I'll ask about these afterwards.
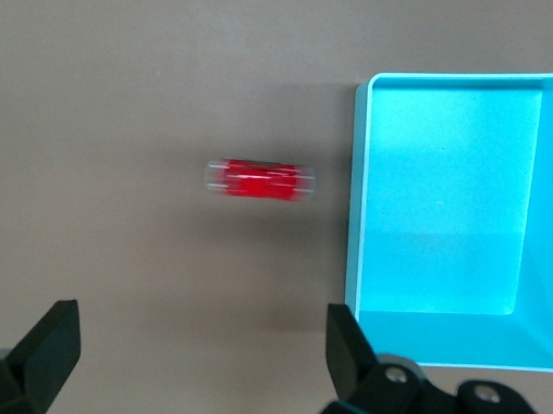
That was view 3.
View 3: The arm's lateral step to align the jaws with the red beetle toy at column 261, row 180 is 0.046 metres to the right.
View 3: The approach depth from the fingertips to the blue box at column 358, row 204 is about 0.307 metres.
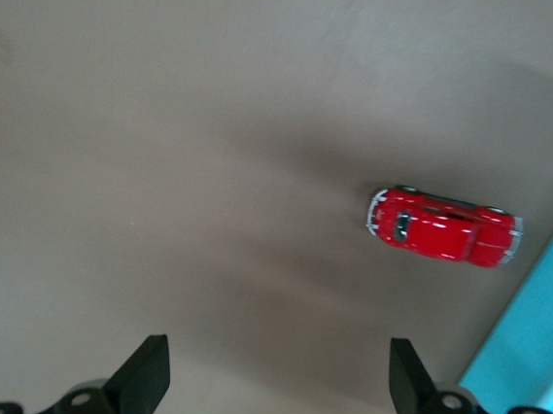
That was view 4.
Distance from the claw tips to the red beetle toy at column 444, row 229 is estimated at 0.153 metres.
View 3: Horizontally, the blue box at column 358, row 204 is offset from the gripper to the right.
